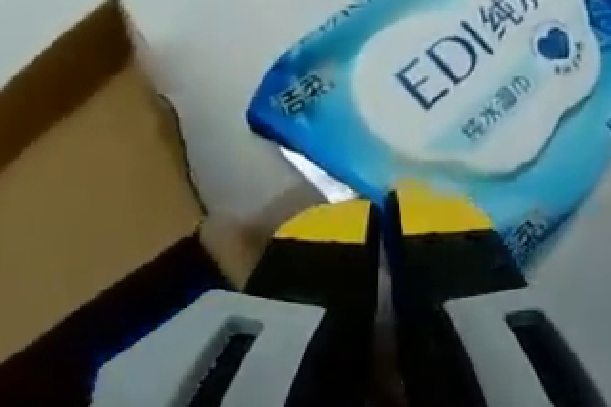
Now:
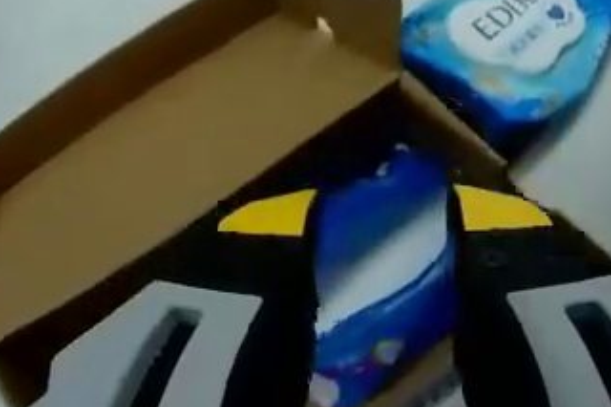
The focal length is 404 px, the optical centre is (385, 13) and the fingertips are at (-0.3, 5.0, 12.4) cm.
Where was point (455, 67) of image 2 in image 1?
[350, 161]
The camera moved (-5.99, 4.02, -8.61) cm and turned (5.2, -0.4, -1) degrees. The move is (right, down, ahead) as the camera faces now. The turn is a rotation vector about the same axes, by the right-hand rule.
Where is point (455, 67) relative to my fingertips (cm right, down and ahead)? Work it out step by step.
In image 1: (350, 161)
Lens distortion: small
With the camera's turn undone = (350, 161) rotated by (-5.2, 0.4, 1) degrees = (349, 203)
Parallax in y = 203 - 67 = 136 px
Pixels from centre = 203 - 13 = 190 px
Depth = (focal length * move down - pixels from centre * move ahead) / parallax = (404 * 4.02 - 190 * (-8.61)) / 136 = (1624.08 - (-1635.9)) / 136 = 3259.98 / 136 = 24.0 cm
Right of the camera = (x - centre x) * depth / focal length = (455 - 385) * 24.0 / 404 = 4.2 cm
Down from the camera = (y - centre y) * depth / focal length = (67 - 13) * 24.0 / 404 = 3.2 cm
Offset = (right, down, depth) - fingertips = (4.2, 3.2, 24.0) - (-0.3, 5.0, 12.4) = (4.5, -1.8, 11.6) cm
Is that point where the fingertips would close? no
